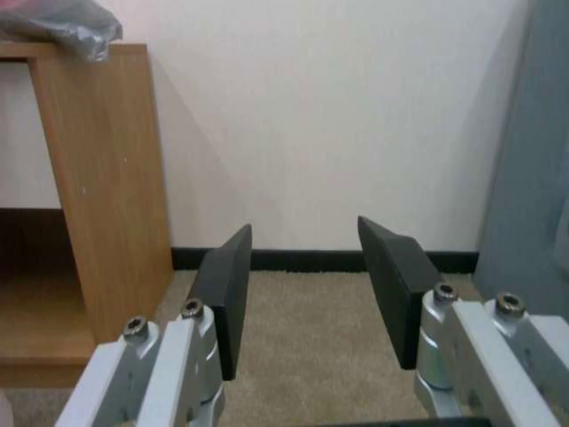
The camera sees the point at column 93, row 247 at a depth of 47.0 centimetres.
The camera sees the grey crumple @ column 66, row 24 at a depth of 37.8 centimetres.
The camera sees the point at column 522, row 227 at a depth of 56.3 centimetres.
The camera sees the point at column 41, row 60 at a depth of 36.6 centimetres.
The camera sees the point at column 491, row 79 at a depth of 62.9 centimetres.
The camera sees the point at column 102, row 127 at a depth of 49.1 centimetres.
